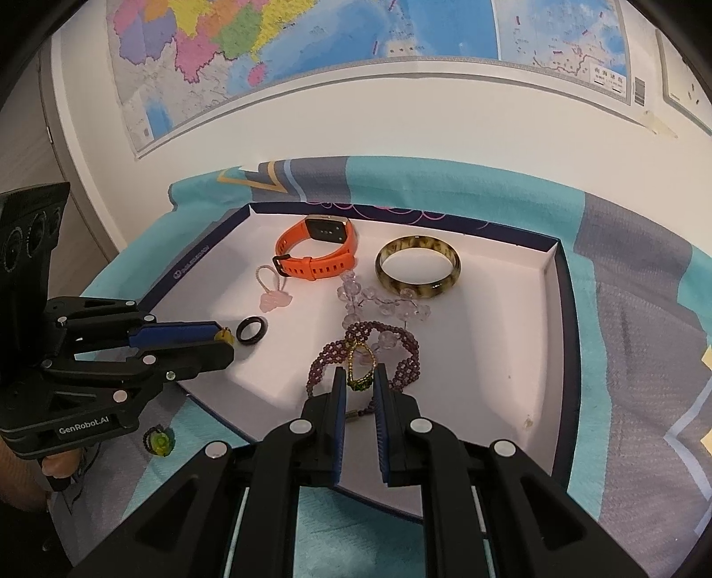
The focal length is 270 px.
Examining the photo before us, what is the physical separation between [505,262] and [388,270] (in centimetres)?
9.1

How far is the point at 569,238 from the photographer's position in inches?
8.00

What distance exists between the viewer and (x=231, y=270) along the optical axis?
0.758ft

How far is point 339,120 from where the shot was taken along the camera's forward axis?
9.97 inches

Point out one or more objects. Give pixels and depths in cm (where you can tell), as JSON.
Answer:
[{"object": "green bead ring", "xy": [159, 439]}, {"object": "small gold-green ring", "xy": [360, 365]}, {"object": "purple bracelet", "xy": [400, 355]}, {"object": "shallow white tray", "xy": [512, 355], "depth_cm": 13.7}]

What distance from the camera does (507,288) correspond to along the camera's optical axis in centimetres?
16.9

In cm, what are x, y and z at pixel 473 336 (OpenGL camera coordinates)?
(6.8, -1.7, -15.0)

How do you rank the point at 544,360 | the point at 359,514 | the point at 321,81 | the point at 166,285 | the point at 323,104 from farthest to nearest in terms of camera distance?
the point at 323,104 → the point at 321,81 → the point at 166,285 → the point at 544,360 → the point at 359,514

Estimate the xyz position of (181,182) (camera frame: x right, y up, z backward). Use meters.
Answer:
(-0.354, 0.252, -0.422)

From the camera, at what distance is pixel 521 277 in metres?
0.17

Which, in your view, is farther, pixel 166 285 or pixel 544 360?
pixel 166 285

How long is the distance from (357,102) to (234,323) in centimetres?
25.0

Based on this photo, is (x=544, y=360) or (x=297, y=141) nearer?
(x=544, y=360)

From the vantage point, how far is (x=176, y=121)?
12.96 inches

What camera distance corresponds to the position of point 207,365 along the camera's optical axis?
0.13 metres

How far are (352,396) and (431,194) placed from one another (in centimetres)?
21.2

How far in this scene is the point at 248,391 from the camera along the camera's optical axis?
0.15m

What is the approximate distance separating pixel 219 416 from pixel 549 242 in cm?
24.6
